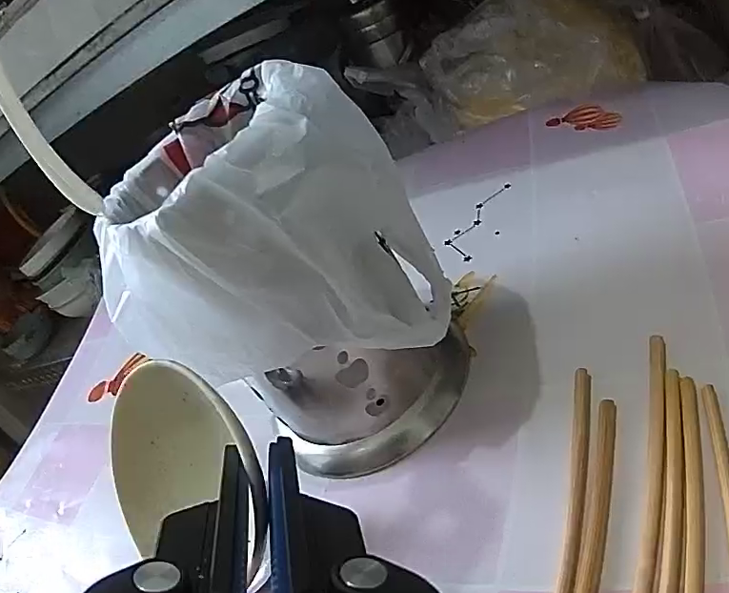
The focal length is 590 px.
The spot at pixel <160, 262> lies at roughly 21.1 centimeters from the camera.
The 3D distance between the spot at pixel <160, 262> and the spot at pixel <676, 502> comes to 21.9 centimeters.
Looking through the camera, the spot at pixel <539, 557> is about 21.1 centimeters away.
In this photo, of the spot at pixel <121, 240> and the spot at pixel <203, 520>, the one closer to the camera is the spot at pixel <203, 520>.
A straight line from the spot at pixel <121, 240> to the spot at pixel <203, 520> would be 14.9 centimeters long.
